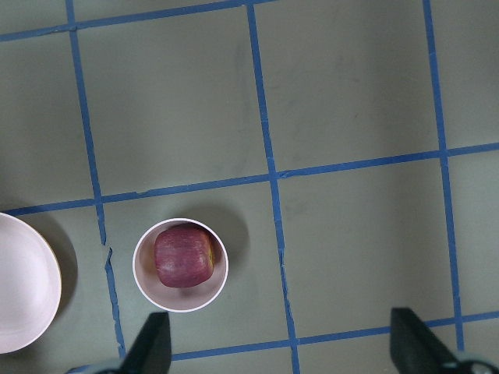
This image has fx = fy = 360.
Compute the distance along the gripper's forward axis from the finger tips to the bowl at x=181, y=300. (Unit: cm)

Approximately 31.6 cm

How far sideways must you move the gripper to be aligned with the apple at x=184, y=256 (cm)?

Left by 10.0 cm

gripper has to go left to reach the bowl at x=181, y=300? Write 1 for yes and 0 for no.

1

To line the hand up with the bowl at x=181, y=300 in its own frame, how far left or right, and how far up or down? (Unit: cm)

Left by 10.9 cm; down by 12.8 cm

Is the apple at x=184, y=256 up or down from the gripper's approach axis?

Down

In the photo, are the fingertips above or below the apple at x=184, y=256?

Below

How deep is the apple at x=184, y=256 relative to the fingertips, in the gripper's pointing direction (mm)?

Approximately 295 mm

